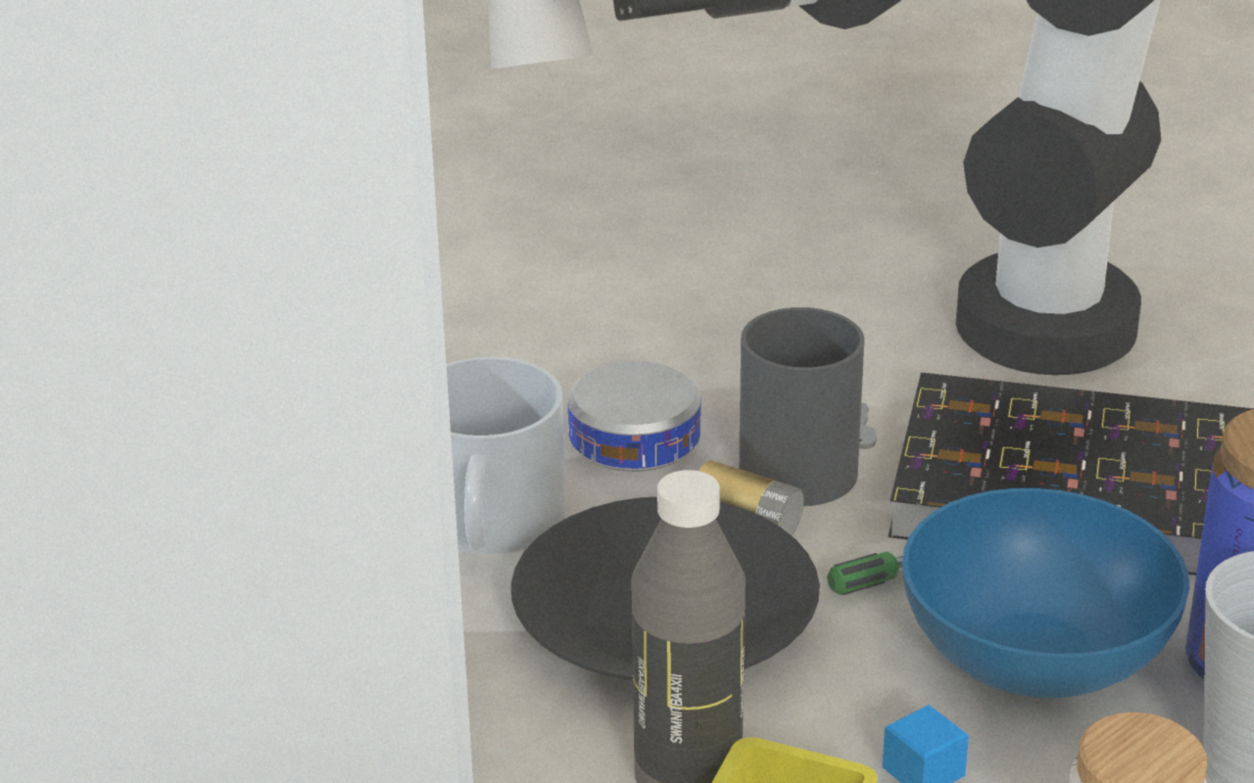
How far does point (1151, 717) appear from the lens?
1.081 m

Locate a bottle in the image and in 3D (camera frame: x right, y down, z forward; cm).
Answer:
[687,638], at (2.9, 12.1, 111.3)

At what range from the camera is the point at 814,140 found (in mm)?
1838

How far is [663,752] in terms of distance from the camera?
3.793ft

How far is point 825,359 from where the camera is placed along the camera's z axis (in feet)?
4.673

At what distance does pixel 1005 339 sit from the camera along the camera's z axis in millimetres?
1522

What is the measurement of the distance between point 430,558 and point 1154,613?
17.00 inches

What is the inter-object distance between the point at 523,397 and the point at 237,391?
403mm

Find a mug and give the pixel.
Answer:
[800, 403]

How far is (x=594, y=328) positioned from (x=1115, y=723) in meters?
0.605

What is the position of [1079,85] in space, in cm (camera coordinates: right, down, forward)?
(28.5, -19.3, 143.6)

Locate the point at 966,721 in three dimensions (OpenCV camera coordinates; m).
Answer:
(0.183, 0.178, 1.228)

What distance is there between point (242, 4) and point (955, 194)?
929 millimetres

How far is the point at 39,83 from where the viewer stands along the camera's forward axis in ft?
3.047

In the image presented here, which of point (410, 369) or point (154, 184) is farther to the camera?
point (410, 369)

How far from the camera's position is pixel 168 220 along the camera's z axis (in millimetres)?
968

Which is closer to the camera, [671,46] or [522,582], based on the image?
[522,582]

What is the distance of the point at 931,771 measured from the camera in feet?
3.833

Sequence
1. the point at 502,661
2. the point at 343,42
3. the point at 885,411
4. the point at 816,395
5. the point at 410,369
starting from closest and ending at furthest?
1. the point at 343,42
2. the point at 410,369
3. the point at 502,661
4. the point at 816,395
5. the point at 885,411
